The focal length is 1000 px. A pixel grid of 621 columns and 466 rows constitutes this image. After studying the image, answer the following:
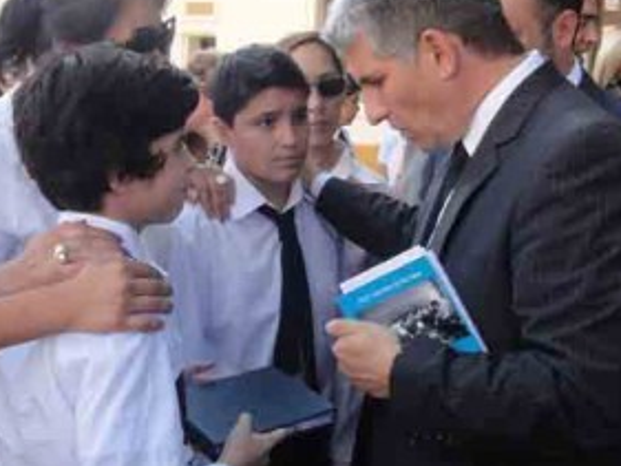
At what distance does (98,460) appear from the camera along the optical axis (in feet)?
4.79

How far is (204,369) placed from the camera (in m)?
2.25

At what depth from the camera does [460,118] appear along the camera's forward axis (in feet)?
5.40

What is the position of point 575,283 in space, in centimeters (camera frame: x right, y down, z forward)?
(37, 7, 142)

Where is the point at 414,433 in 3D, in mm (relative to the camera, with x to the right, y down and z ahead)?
(160, 310, 1557)

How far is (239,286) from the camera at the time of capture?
7.73ft

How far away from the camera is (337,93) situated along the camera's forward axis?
123 inches

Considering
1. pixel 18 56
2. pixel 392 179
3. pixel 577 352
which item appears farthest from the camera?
pixel 392 179

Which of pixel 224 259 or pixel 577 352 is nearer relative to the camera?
pixel 577 352

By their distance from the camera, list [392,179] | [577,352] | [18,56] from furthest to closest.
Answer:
[392,179] > [18,56] > [577,352]

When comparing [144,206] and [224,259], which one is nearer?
[144,206]

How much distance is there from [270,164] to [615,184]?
1.07 m

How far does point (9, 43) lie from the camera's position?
221cm

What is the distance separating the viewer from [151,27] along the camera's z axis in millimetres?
2124

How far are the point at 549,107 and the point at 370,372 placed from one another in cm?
50

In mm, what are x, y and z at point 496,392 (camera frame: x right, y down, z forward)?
(262, 224, 1427)

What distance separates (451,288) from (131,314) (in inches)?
19.1

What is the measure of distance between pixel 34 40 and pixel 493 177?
116 centimetres

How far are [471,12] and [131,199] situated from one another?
631mm

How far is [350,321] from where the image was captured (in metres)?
1.58

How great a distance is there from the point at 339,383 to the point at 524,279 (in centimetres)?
108

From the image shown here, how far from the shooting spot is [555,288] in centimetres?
144
